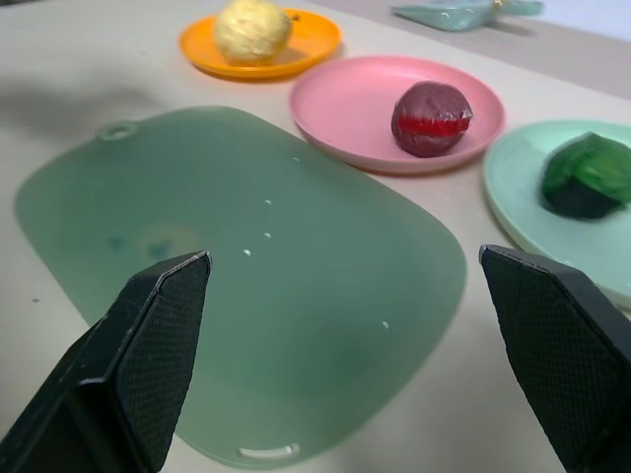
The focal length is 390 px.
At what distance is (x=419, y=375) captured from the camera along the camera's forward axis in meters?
0.193

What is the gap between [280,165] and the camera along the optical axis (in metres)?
0.314

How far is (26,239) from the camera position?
0.261 meters

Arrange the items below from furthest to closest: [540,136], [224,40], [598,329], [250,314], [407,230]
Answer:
[224,40]
[540,136]
[407,230]
[250,314]
[598,329]

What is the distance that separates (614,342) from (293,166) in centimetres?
27.1

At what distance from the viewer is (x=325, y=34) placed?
19.12 inches

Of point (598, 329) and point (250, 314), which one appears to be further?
point (250, 314)

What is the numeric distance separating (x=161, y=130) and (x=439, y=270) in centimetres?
27.0

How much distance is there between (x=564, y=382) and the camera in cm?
6.9

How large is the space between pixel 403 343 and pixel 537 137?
23.1 centimetres

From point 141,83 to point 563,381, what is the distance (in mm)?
466

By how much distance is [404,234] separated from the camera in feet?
0.849

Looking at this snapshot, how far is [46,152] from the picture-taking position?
1.088 ft

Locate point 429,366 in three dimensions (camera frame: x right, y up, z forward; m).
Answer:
(0.060, -0.066, 0.197)

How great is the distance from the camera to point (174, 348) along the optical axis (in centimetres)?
7.5

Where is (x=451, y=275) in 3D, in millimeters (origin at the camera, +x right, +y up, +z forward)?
(84, -24, 235)

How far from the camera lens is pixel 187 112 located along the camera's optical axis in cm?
37.5

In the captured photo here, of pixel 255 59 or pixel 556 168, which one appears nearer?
pixel 556 168

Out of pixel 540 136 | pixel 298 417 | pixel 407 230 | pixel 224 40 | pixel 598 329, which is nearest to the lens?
pixel 598 329

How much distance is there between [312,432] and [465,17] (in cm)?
58.8

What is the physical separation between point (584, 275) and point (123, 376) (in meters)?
0.082

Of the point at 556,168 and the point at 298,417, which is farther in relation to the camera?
the point at 556,168

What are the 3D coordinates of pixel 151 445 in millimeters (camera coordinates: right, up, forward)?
(-27, -36, 65)
